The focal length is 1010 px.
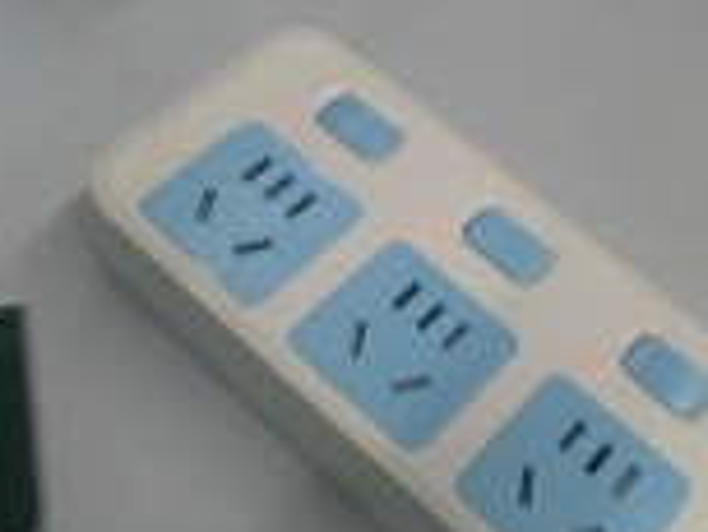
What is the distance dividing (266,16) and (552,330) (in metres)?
0.13

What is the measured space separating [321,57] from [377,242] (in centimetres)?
5.2

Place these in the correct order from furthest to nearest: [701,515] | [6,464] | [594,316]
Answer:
[594,316] → [701,515] → [6,464]

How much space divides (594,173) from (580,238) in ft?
0.17

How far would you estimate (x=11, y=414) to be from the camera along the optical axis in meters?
0.09

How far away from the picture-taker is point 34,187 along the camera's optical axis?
24.1 cm

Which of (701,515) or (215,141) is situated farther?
(215,141)

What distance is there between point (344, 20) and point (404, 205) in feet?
0.29

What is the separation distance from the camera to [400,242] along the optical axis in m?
0.21

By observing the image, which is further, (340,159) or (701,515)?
(340,159)

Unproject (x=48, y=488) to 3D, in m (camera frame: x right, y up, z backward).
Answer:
(-0.062, -0.045, -0.204)

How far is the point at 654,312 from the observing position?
0.688 ft

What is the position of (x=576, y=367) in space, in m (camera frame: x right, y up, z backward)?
(0.044, -0.020, -0.200)

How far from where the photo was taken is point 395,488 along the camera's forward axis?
187 mm

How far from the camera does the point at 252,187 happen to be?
0.21 meters

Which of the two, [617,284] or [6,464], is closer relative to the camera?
[6,464]

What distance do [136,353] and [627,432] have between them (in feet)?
0.35

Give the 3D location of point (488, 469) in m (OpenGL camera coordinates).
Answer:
(0.025, -0.038, -0.186)

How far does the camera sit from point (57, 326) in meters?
0.22

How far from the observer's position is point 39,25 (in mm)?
268

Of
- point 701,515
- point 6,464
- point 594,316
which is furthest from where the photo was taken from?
point 594,316

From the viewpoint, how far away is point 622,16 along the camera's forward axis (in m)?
0.30
